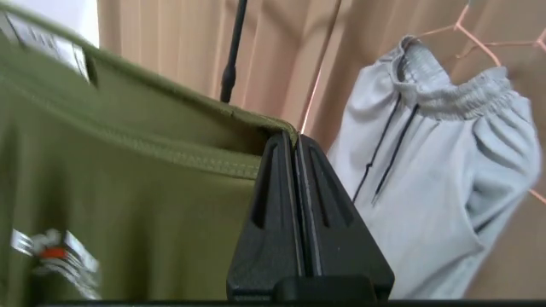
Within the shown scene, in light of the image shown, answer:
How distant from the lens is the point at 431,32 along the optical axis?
53.6cm
